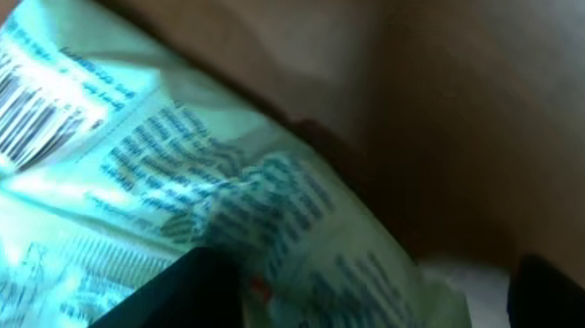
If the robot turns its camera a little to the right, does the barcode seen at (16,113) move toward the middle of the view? No
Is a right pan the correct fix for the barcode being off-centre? No
